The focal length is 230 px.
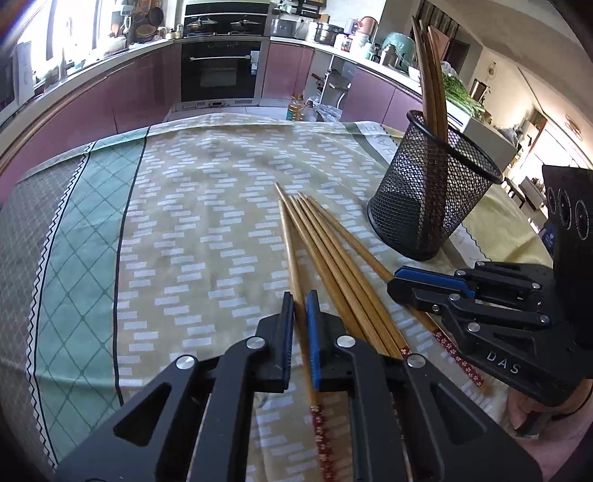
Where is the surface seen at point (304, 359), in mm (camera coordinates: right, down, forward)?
(3, 65, 112)

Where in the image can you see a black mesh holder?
[430, 193]

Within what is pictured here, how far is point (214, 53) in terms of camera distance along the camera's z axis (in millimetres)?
1477

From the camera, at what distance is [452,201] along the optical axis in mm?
131

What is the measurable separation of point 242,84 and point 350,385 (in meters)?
2.464

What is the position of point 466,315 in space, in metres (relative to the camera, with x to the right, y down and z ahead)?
(0.091, 0.041, 0.094)

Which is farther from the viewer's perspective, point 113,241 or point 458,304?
point 113,241

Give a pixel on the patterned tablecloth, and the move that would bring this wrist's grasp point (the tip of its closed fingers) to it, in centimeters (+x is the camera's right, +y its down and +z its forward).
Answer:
[193, 208], offset (-8.2, -6.0, 3.3)

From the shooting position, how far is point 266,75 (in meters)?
1.828

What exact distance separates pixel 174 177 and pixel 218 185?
45mm

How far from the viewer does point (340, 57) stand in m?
1.203

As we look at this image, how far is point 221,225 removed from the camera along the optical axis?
159mm

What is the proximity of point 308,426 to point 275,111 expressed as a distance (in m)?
2.436

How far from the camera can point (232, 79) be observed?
176.0 cm

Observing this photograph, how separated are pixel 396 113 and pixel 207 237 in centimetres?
105.6

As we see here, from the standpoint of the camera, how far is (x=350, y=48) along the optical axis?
1.287m

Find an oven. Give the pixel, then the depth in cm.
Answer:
(219, 71), 164.0 cm

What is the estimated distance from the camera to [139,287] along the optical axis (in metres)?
0.116

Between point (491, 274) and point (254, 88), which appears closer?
point (491, 274)

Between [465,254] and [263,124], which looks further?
[263,124]
